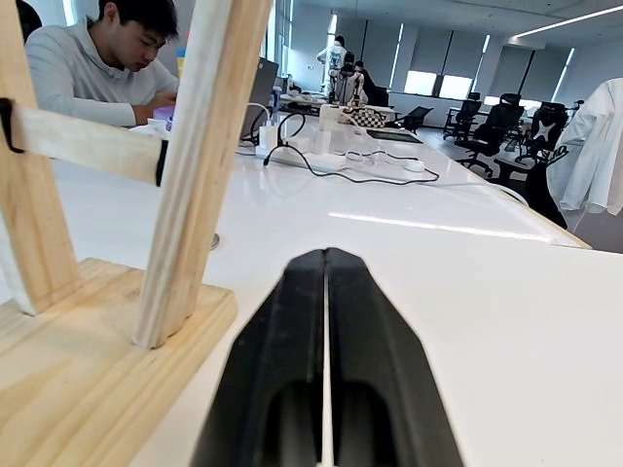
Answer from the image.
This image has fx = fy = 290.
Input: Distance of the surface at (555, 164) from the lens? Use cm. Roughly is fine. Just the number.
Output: 155
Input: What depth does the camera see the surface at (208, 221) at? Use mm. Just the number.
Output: 173
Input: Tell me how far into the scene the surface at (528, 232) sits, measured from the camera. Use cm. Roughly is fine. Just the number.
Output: 49
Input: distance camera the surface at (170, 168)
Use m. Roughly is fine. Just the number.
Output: 0.15
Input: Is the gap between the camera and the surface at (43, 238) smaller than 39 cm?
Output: yes
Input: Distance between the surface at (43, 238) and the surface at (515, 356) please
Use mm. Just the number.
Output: 355
